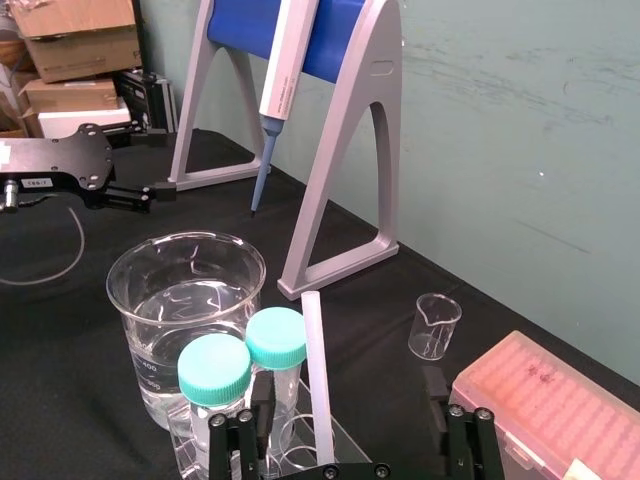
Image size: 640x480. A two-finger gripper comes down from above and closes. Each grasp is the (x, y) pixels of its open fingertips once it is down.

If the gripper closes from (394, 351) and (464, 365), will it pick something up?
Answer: No

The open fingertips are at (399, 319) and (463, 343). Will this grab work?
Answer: Yes

